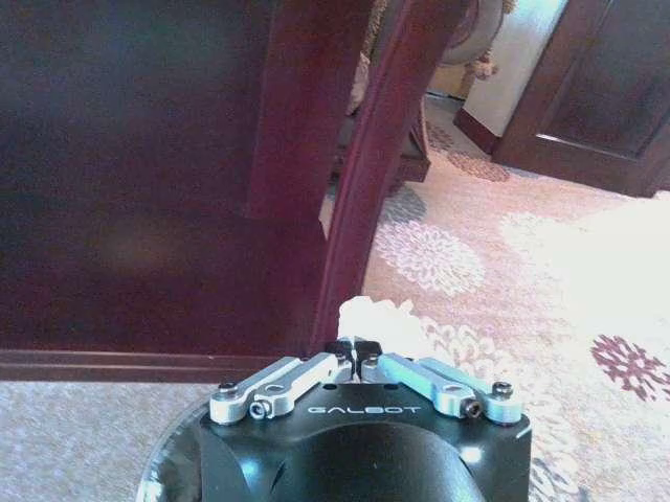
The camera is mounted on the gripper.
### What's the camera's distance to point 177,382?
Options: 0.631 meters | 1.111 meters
0.631 meters

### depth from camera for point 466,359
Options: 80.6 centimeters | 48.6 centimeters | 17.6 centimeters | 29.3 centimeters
80.6 centimeters

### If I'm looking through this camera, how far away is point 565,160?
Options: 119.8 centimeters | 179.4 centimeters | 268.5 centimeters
179.4 centimeters

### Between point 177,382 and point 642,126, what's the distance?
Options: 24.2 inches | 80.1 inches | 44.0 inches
80.1 inches

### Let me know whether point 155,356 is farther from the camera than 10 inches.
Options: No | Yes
Yes

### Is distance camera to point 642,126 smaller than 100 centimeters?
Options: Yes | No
No

